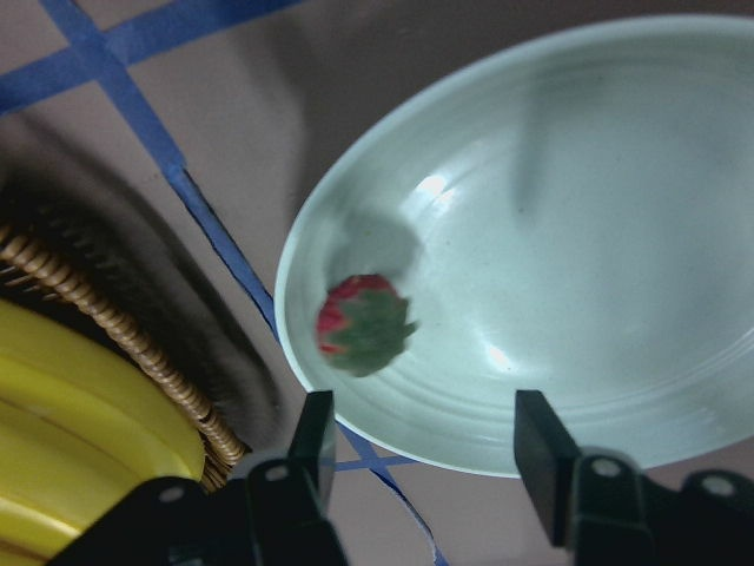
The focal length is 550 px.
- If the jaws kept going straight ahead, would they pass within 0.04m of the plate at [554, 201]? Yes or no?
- no
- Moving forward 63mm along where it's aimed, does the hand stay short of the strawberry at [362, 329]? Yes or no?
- no
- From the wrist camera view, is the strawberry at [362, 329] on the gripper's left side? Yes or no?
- yes
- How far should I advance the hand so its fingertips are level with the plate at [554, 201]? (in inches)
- 0.7in more.
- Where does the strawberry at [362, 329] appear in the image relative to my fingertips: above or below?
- In the image, the strawberry at [362, 329] is above the fingertips.
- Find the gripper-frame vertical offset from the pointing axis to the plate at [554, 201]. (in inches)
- The gripper should go 2.4in up.
